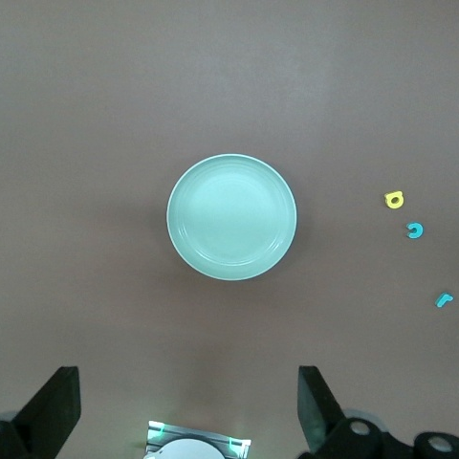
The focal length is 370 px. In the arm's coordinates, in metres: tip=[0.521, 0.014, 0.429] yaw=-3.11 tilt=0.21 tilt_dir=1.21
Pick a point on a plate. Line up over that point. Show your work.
Plate: pixel (232, 212)
Going straight down, the gripper lands at: (229, 195)
Offset right in the image: about 0.006 m
Offset up in the image: about -0.027 m
Image right, in the arm's axes = (cos(yaw), sin(yaw)) = (cos(-3.11), sin(-3.11)) = (-1.000, -0.032)
Image up, in the arm's axes = (-sin(yaw), cos(yaw)) = (0.032, -1.000)
Move = offset right * image right + offset up * image up = 0.006 * (-1.000, -0.032) + (-0.027) * (0.032, -1.000) = (-0.007, 0.027) m
Target = tip + move = (0.521, 0.014) + (-0.007, 0.027) = (0.514, 0.041) m
Distance to move = sqrt((-0.007)^2 + 0.027^2) = 0.028 m
Lined up to begin with (within 0.02 m)? 0.028 >= 0.02, so no
